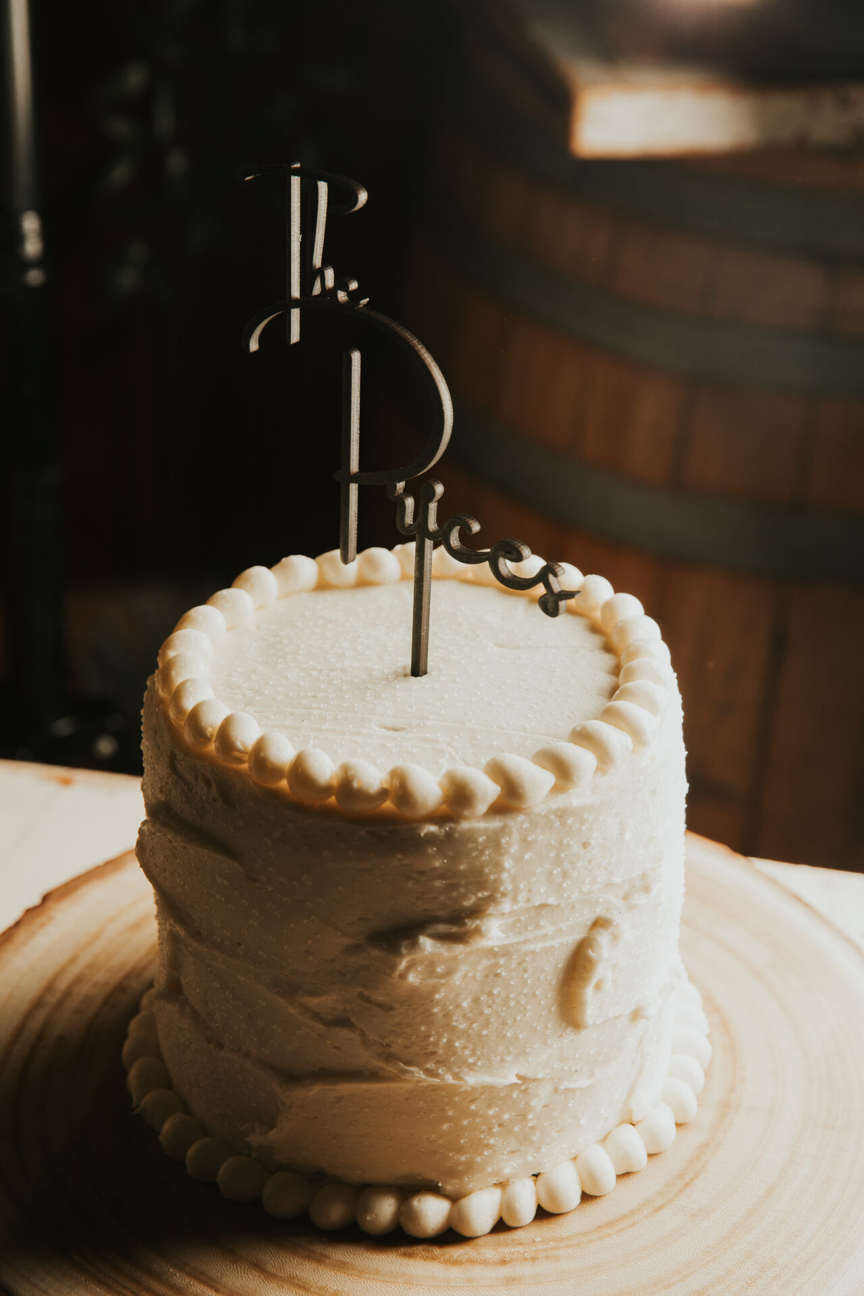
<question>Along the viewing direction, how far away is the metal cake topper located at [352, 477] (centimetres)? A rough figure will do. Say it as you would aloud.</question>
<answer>Sixty-one centimetres</answer>
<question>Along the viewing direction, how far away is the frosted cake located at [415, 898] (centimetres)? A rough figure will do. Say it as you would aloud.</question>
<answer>Fifty-five centimetres</answer>
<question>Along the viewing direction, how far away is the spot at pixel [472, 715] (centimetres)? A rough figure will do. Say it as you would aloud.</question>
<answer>Fifty-nine centimetres</answer>
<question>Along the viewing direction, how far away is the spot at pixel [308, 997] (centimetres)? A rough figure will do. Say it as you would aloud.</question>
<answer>Fifty-six centimetres</answer>
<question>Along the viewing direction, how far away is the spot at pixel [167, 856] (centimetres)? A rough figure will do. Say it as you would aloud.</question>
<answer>Fifty-nine centimetres</answer>
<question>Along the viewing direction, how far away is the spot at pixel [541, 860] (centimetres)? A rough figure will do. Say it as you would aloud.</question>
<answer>Fifty-five centimetres</answer>
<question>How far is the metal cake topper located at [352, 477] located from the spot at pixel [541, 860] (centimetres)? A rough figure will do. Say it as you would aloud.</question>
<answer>Thirteen centimetres</answer>
